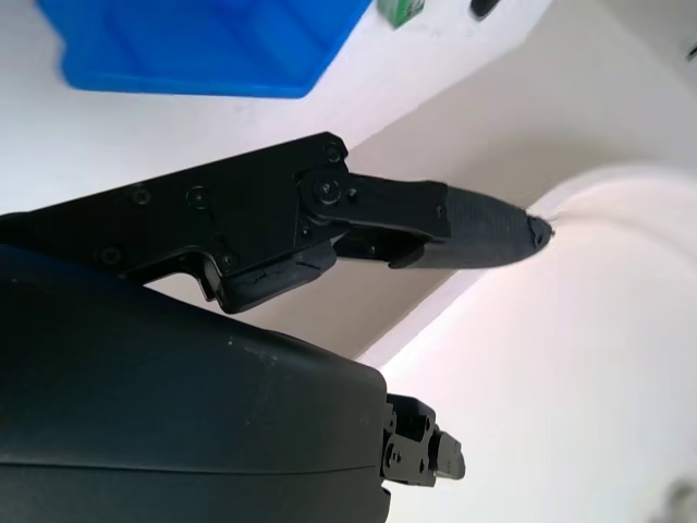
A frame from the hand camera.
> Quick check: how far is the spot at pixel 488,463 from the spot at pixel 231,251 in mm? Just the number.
565
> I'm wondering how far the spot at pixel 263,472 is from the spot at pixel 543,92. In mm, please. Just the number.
784
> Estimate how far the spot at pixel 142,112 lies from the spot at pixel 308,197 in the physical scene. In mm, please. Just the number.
253
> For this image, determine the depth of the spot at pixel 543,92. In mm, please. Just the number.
707
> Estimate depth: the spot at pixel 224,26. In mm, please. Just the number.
270
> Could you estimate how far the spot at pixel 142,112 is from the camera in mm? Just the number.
281
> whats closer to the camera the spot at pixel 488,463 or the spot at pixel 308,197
spot at pixel 308,197
